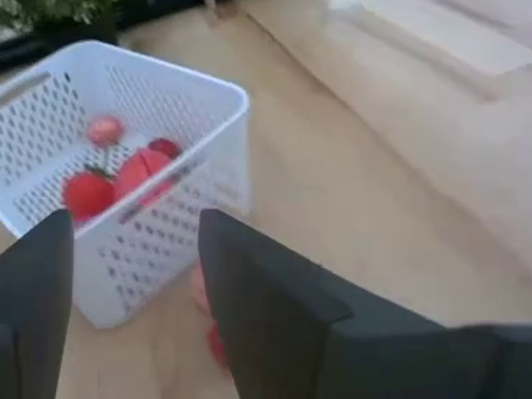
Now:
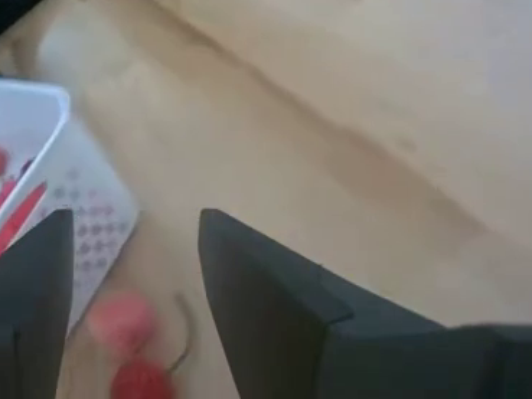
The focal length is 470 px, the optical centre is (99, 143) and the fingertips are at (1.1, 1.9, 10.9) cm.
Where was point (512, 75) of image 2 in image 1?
out of view
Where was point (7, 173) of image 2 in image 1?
[120, 145]
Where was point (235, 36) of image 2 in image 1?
[360, 99]
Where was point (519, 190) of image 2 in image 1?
out of view
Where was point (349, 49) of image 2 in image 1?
[468, 139]
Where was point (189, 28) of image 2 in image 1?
[316, 80]
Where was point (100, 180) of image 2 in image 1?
[233, 174]
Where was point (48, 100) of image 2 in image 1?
[231, 93]
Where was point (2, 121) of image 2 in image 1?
[143, 99]
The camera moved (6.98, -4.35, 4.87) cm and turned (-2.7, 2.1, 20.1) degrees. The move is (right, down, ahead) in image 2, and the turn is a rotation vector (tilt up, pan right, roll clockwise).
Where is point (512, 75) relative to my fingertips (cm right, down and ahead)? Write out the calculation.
Match in image 1: out of view, so can't triangulate
Depth ≈ 19.4 cm
Right of the camera ≈ 17.3 cm
Down from the camera ≈ -2.8 cm
Offset = (right, down, depth) - fingertips = (17.3, -2.8, 19.4) - (1.1, 1.9, 10.9) = (16.2, -4.7, 8.5) cm
Between the fingers? no
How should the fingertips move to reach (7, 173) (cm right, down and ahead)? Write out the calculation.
Match in image 1: (120, 145)
Lens distortion: small
Corrected for the turn = (120, 145) rotated by (2.7, -2.1, -20.1) degrees = (99, 119)
Parallax in x = 99 - 7 = 92 px
Pixels from centre = 99 - 99 = 0 px
Depth = (focal length × move right - pixels from centre × move ahead) / parallax = (470 × 6.98 - 0 × 4.87) / 92 = (3280.6 - 0) / 92 = 3280.6 / 92 = 35.7 cm
Right of the camera = (x - centre x) × depth / focal length = (7 - 99) × 35.7 / 470 = -7.0 cm
Down from the camera = (y - centre y) × depth / focal length = (173 - 143) × 35.7 / 470 = 2.3 cm
Offset = (right, down, depth) - fingertips = (-7.0, 2.3, 35.7) - (1.1, 1.9, 10.9) = (-8.1, 0.4, 24.8) cm
Between the fingers? no
